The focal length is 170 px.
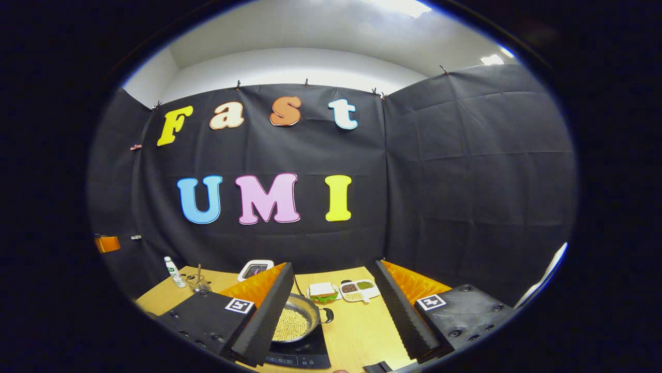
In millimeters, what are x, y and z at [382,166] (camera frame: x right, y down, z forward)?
(356, -193, 1127)

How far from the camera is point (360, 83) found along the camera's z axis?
115.6cm

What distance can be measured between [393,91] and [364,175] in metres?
1.05

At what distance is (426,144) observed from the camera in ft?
2.69

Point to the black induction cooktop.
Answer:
(302, 353)

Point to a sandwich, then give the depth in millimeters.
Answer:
(323,291), 561 millimeters

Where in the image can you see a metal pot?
(296, 322)

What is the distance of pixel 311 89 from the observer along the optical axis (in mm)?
983

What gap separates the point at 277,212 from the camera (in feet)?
2.96

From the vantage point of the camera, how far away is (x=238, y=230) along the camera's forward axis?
32.91 inches

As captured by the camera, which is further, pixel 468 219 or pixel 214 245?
pixel 214 245

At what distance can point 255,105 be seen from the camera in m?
0.86

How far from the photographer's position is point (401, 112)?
0.98m

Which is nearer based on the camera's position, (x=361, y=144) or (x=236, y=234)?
(x=236, y=234)

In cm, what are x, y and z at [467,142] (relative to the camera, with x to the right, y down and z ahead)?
(67.0, -26.9, 58.8)

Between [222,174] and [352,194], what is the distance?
0.81 meters

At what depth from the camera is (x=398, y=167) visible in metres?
1.03

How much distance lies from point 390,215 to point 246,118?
118.4cm

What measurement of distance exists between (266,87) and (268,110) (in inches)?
9.07

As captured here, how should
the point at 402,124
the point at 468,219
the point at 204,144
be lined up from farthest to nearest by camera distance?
the point at 402,124 → the point at 204,144 → the point at 468,219
